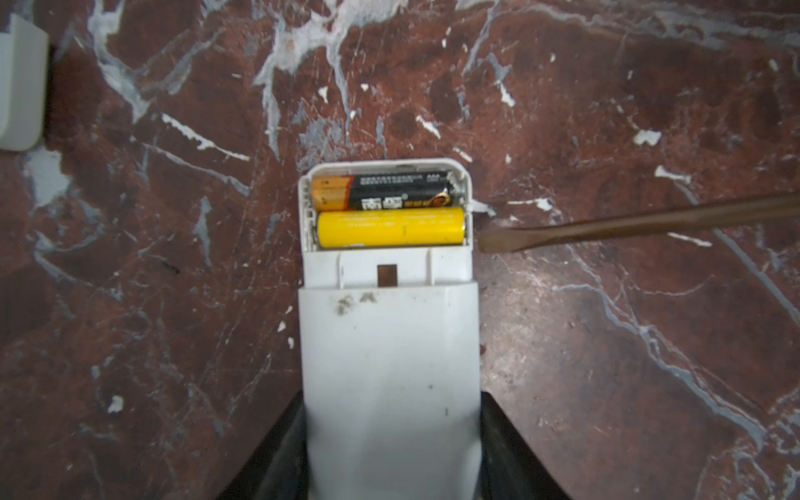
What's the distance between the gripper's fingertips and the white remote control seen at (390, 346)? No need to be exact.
3 centimeters away.

